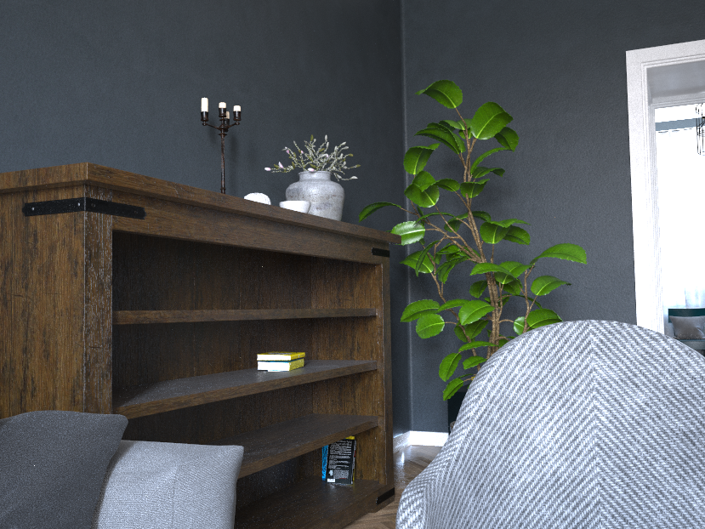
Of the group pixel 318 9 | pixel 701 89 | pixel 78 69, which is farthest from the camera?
pixel 701 89

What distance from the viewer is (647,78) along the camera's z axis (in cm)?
457

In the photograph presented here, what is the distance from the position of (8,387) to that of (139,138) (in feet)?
3.38

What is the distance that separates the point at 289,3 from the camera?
11.5ft

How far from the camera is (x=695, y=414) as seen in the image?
1.24 meters

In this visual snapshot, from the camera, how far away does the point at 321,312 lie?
2.82m

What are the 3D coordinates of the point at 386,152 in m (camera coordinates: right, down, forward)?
(0.21, -0.68, 4.55)

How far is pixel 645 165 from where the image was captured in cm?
419

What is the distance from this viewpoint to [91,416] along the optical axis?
130cm

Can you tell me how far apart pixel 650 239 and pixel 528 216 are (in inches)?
27.3

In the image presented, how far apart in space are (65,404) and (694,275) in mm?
7892

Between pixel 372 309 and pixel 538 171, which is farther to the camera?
pixel 538 171

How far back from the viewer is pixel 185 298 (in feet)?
8.65

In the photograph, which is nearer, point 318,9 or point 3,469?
point 3,469

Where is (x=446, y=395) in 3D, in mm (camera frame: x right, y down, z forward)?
(432, 601, 3446)

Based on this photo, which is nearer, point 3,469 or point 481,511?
point 3,469

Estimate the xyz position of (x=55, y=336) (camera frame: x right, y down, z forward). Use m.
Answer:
(-0.67, 0.16, 1.72)

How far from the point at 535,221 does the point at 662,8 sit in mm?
1378

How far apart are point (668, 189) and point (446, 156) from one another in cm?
472

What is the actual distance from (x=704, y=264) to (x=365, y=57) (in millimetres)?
5510

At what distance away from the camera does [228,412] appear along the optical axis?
112 inches

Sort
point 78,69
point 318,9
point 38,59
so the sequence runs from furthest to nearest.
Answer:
point 318,9 > point 78,69 > point 38,59

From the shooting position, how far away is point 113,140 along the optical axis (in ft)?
7.88
